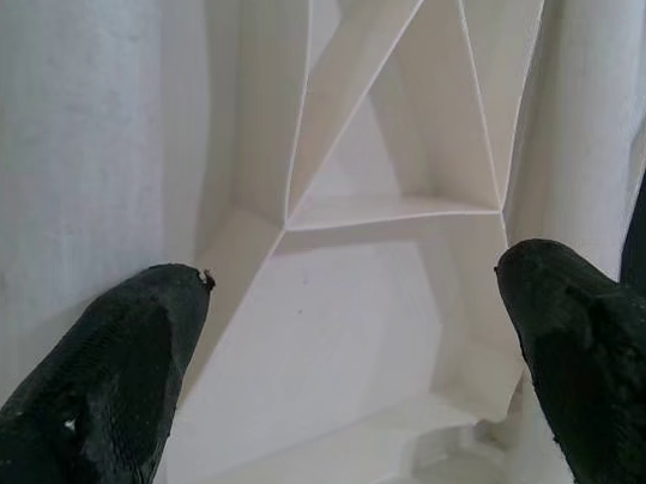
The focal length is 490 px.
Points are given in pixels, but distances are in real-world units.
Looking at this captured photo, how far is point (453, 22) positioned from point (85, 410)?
0.133 metres

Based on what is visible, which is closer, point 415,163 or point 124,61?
point 124,61

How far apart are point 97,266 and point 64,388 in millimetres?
30

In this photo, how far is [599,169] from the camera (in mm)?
172

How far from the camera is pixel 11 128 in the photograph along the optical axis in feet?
0.249

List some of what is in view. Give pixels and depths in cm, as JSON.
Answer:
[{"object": "ribs", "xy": [456, 122], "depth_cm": 15.7}]

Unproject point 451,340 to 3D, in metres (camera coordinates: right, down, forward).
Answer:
(0.056, 0.044, 0.222)

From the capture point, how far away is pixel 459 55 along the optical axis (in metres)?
0.144

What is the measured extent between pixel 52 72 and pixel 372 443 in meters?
0.183

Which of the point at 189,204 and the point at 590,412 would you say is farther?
the point at 189,204

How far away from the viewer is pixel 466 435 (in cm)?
22.5

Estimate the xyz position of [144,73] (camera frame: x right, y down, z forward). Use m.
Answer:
(-0.032, -0.030, 0.086)

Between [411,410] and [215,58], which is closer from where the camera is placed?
[215,58]

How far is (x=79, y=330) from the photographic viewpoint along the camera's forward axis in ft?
0.229

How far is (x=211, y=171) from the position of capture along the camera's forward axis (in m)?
0.129

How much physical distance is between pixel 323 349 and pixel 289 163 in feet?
0.297

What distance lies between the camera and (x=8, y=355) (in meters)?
0.084

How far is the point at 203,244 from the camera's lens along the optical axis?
13.4 cm
